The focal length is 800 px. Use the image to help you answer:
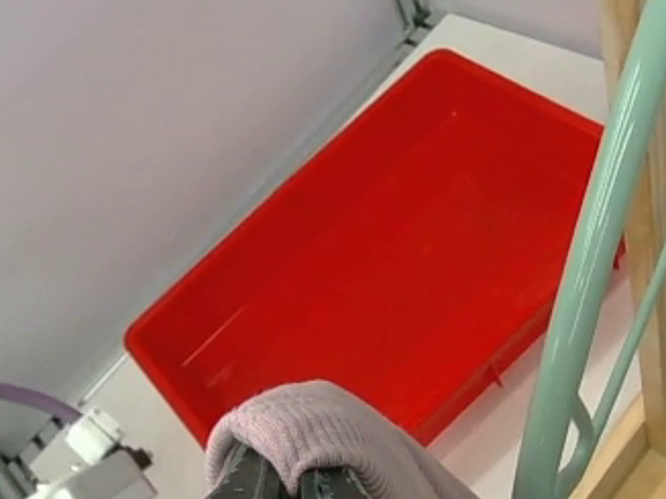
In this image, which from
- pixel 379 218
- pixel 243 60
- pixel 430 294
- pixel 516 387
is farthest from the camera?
pixel 243 60

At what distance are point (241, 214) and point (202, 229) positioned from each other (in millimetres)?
50

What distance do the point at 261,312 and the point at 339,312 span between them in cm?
8.5

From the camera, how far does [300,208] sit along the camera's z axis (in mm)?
809

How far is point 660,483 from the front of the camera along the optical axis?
584 millimetres

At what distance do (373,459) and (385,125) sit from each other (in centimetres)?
72.2

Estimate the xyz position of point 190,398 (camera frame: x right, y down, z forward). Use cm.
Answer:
(-13.1, 13.7, 72.1)

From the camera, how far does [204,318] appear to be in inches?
31.40

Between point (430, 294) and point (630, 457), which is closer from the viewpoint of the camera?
point (630, 457)

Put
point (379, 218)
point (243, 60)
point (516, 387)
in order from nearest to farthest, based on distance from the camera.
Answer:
point (516, 387) < point (379, 218) < point (243, 60)

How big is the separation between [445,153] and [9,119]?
16.93 inches

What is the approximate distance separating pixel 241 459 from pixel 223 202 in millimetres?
854

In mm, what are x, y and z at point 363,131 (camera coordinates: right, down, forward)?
(30, -117, 814)

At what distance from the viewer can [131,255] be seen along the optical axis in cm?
89.9

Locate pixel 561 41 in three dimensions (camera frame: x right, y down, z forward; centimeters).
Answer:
(24.4, -22.1, 88.3)

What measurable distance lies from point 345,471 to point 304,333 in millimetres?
676

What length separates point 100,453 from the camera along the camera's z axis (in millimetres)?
316

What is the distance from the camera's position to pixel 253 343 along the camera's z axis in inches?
31.58

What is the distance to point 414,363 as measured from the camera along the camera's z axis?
720 millimetres

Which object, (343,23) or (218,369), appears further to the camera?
(343,23)

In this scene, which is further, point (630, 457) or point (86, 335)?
point (86, 335)

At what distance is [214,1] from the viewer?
0.837m

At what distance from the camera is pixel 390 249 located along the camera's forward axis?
0.805 m
